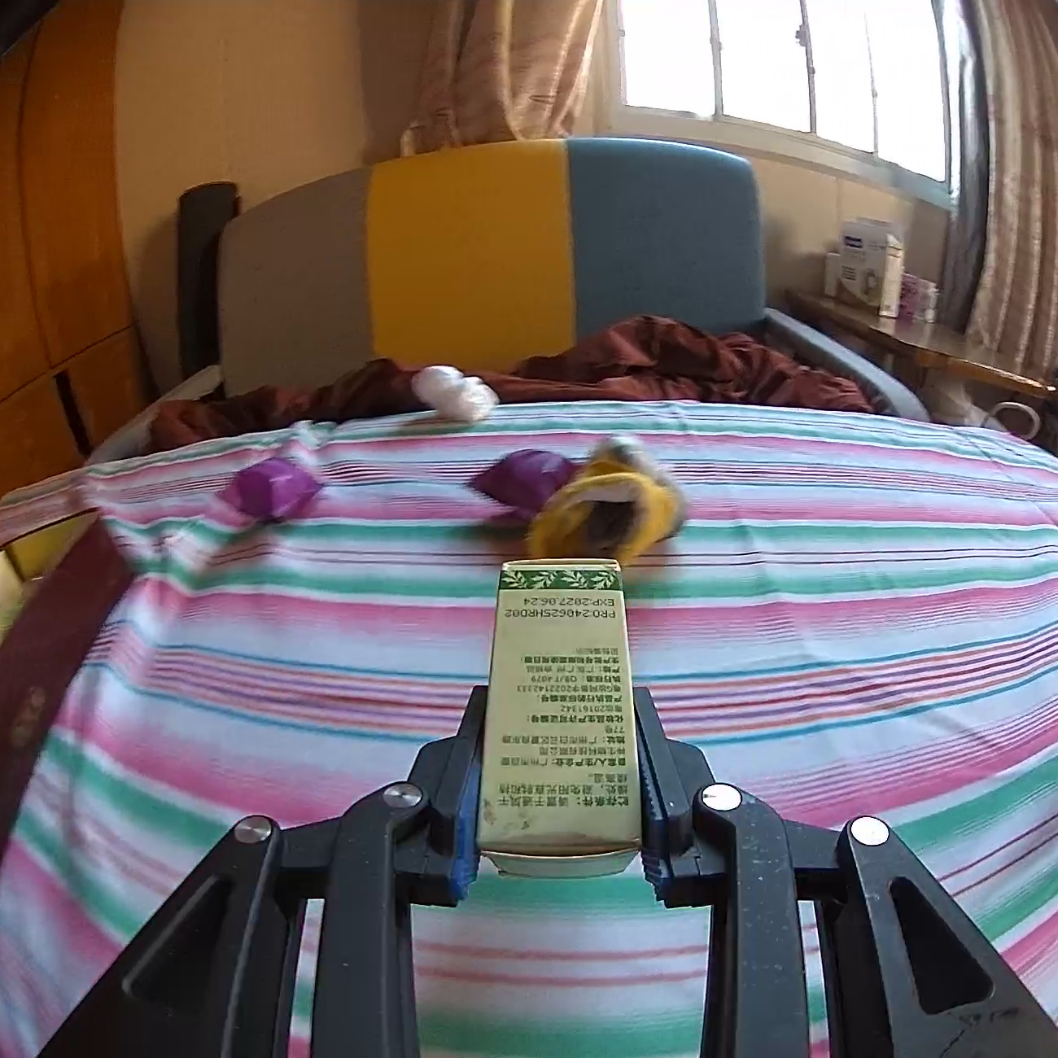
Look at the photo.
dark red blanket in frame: Yes.
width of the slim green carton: 3.0 cm.
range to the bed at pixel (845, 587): 22.3 cm.
